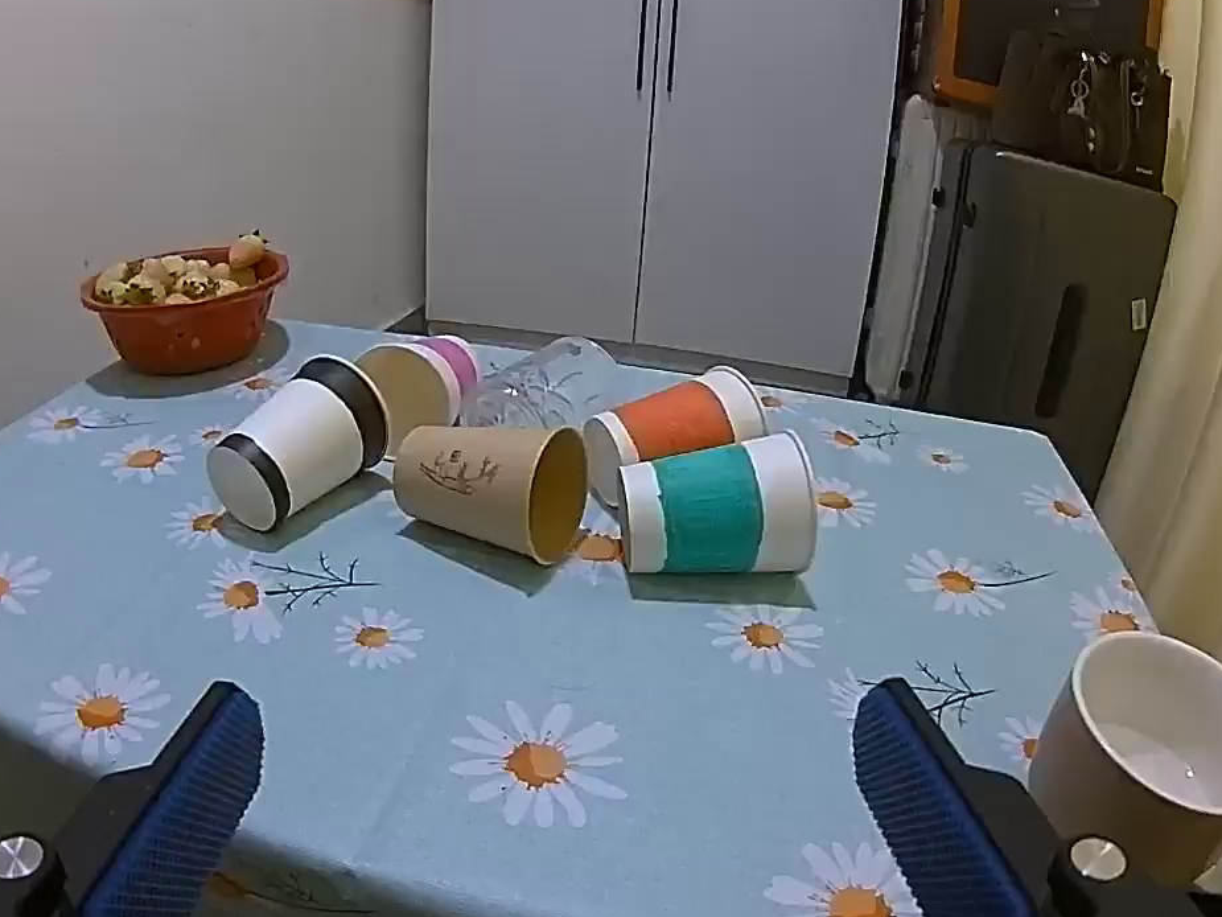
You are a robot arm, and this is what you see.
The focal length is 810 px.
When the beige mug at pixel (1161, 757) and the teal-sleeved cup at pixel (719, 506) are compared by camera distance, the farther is the teal-sleeved cup.
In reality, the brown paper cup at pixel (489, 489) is 6 cm wide.
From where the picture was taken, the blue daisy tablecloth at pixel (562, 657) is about 36 cm away.
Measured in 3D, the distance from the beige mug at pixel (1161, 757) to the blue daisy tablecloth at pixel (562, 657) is 27 cm.
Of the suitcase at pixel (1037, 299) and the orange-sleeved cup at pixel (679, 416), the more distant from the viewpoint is the suitcase.
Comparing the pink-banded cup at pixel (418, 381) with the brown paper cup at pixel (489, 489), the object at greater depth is the pink-banded cup.
